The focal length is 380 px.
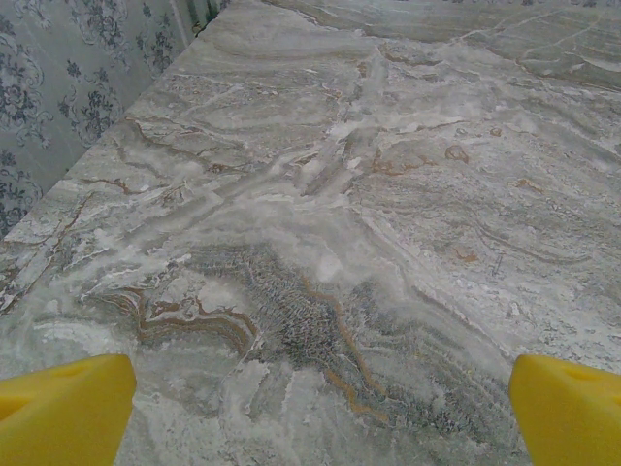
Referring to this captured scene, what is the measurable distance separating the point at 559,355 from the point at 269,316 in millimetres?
119

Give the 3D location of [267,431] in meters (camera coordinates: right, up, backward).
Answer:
(-0.018, -0.073, -0.139)

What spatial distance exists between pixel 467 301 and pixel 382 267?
0.131 feet

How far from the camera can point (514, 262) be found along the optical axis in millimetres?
177

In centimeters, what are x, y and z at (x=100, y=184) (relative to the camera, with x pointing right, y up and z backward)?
(-13.2, 3.0, -23.2)

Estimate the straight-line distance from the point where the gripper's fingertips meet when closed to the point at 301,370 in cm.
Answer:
6.3

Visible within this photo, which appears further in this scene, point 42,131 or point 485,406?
point 42,131

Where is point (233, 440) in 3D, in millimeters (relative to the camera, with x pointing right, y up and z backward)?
(-30, -75, -138)

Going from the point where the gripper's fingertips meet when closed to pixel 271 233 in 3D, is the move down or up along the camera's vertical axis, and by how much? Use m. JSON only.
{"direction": "up", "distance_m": 0.035}

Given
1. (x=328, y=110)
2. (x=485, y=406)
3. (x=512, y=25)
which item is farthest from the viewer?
(x=512, y=25)

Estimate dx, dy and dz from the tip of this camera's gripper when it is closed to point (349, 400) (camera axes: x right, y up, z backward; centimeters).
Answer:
(1.2, -2.8, -5.1)

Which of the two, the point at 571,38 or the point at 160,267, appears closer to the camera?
the point at 160,267

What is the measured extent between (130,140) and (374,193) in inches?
6.72

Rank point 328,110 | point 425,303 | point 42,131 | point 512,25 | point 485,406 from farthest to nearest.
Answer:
point 512,25 > point 42,131 > point 328,110 > point 425,303 > point 485,406

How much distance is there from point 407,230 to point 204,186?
0.390 ft

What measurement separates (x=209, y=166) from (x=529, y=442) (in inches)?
8.17

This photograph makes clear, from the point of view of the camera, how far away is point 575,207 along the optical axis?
19.4 cm

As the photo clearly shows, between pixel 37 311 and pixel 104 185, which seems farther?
pixel 104 185

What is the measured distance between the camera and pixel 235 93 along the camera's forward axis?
0.937 ft

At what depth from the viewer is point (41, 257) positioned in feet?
0.651

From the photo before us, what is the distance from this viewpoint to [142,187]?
0.227 m

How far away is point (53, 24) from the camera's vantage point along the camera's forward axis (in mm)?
279

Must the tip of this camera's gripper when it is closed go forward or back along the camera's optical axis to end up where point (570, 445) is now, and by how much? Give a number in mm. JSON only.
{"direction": "back", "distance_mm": 21}

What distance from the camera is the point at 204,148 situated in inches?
9.72

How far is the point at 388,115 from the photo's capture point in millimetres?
255

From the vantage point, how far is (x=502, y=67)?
0.283m

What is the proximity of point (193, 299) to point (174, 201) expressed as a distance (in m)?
0.069
